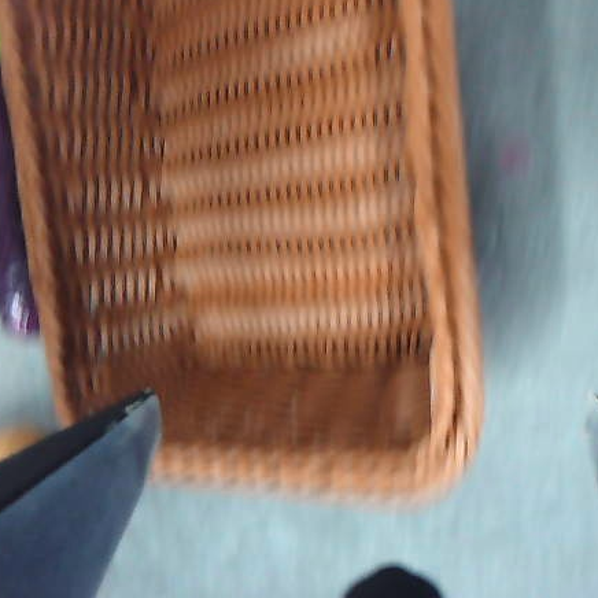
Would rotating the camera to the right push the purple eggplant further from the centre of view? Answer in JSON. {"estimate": "yes"}
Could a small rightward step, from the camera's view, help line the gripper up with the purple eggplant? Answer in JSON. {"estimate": "no"}
